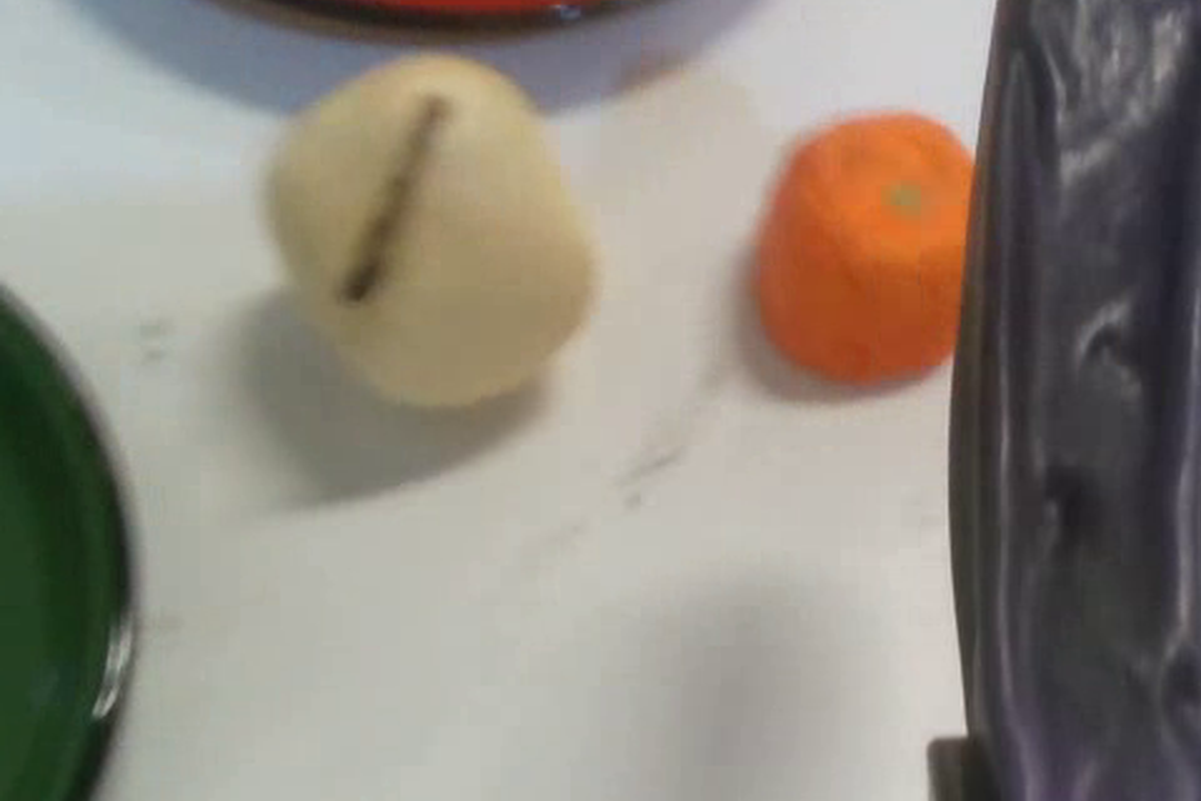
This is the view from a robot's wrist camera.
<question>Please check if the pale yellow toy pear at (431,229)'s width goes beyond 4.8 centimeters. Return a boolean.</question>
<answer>True</answer>
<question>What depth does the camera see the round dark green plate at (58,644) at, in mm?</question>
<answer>Approximately 333 millimeters</answer>
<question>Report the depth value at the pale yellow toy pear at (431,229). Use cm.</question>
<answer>Approximately 31.5 centimeters</answer>
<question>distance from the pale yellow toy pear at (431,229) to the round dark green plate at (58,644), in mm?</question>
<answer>Approximately 123 millimeters</answer>
